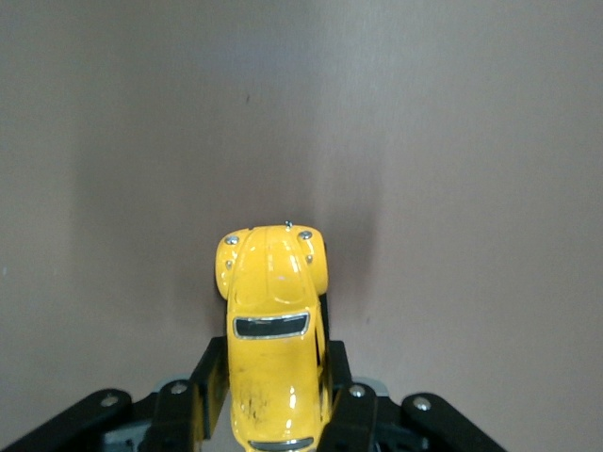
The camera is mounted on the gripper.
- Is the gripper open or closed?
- The gripper is closed around a toy car.
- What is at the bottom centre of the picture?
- It is a yellow toy car.
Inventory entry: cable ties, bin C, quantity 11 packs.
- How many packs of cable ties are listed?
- The entry lists 11 packs of cable ties.
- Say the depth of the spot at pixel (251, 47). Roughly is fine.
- 7 inches
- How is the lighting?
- The lighting is fairly dim and soft, with faint shadows on the grey surface.
